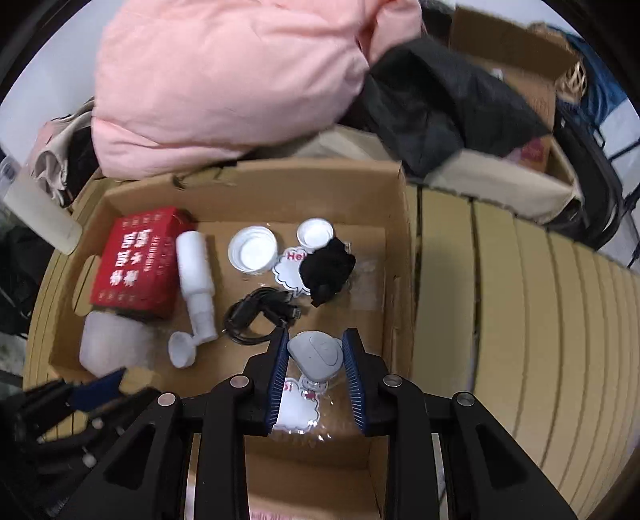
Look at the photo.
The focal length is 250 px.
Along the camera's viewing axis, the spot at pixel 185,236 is 19 centimeters out.
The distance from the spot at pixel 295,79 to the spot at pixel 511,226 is 26 centimeters.
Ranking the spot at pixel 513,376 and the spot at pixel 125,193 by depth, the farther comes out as the spot at pixel 125,193.
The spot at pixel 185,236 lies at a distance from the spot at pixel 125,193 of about 10 centimeters.
